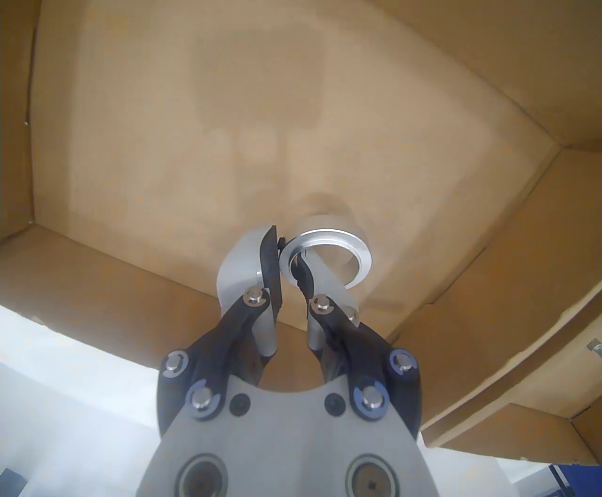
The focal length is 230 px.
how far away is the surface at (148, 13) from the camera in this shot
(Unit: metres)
0.101
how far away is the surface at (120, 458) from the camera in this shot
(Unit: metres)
0.342
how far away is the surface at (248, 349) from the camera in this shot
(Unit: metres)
0.084
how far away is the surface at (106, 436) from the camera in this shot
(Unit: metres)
0.304
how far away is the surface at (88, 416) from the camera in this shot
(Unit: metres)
0.279
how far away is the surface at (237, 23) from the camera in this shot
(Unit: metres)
0.104
